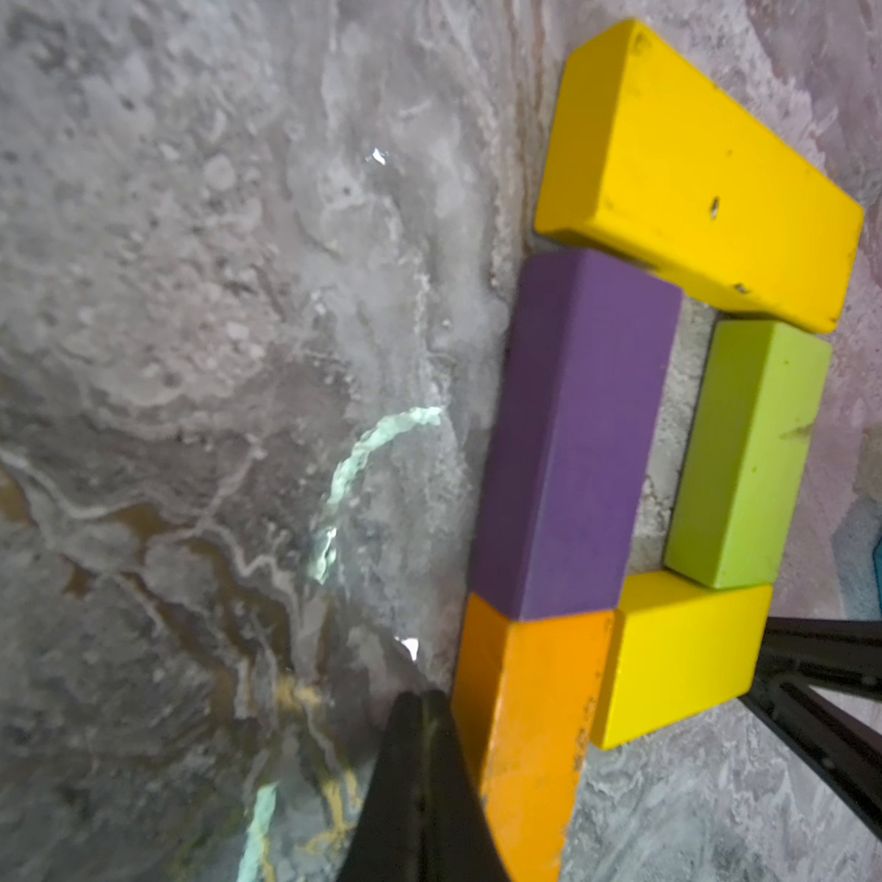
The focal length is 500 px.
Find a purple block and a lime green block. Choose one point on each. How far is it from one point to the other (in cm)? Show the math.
Purple block: at (596, 314), depth ≈ 8.3 cm
Lime green block: at (767, 365), depth ≈ 11.3 cm
Offset in the image plane ≈ 5.0 cm
Depth offset = 11.3 - 8.3 = 3.0 cm
Straight-line distance = √(offset in the image plane² + depth offset²) = √(5.0² + 3.0²) = 5.8 cm
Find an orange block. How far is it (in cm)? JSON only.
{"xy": [527, 666], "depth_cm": 9.2}
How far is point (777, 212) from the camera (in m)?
0.103
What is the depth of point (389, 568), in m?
0.089
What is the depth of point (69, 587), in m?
0.065
